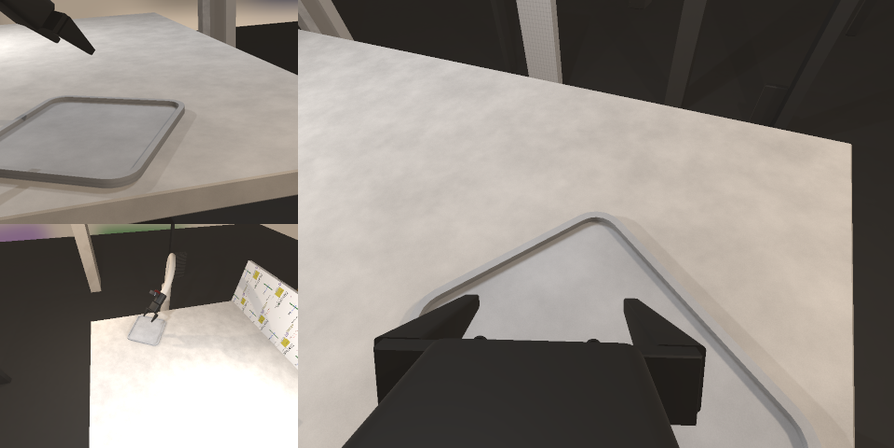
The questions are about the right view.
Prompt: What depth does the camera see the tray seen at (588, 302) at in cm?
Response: 26.8

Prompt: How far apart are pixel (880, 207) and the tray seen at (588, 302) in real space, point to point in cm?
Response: 139.0

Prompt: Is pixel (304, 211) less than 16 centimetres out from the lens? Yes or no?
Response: No.

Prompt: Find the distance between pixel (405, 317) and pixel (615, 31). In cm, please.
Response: 253.6

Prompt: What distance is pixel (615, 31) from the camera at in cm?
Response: 227.2

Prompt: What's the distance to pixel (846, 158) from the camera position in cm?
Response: 39.5

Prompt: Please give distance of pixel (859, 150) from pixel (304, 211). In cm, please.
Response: 183.8

